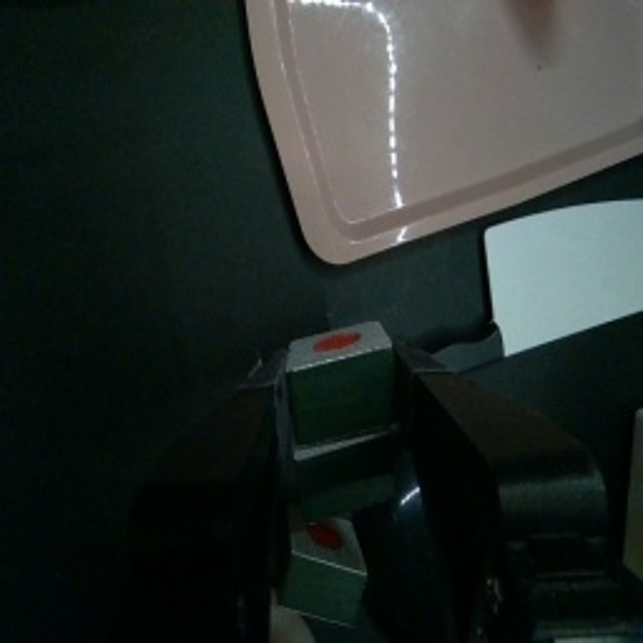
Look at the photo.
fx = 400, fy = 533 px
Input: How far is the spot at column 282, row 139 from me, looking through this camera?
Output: Depth: 0.147 metres.
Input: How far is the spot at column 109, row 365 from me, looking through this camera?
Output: Depth: 0.148 metres.
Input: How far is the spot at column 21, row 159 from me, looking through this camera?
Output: Depth: 0.138 metres.
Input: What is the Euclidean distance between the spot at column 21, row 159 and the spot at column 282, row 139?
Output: Around 0.093 metres, point to point.
